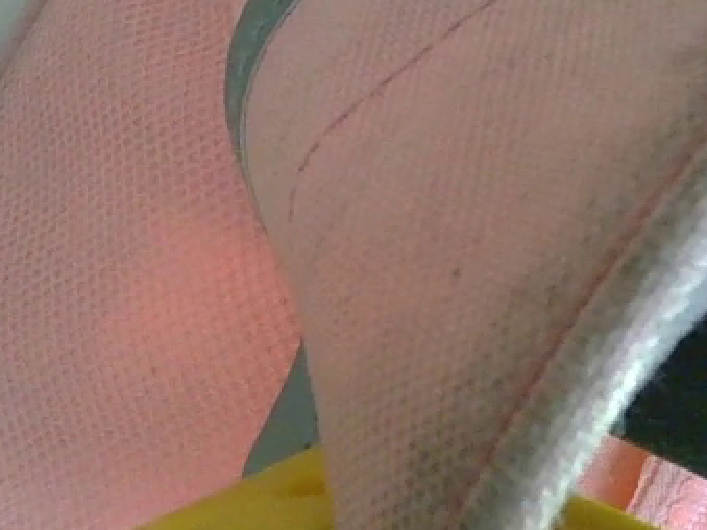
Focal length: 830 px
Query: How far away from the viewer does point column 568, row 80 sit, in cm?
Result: It's 7.8 centimeters away.
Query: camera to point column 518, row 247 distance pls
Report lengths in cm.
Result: Maybe 7.3 centimeters.
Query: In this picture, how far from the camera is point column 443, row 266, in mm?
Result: 79 millimeters from the camera.
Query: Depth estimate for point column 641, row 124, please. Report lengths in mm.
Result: 70 millimeters, roughly.
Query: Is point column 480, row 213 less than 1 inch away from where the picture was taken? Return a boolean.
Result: false
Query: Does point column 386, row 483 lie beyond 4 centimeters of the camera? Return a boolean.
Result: true
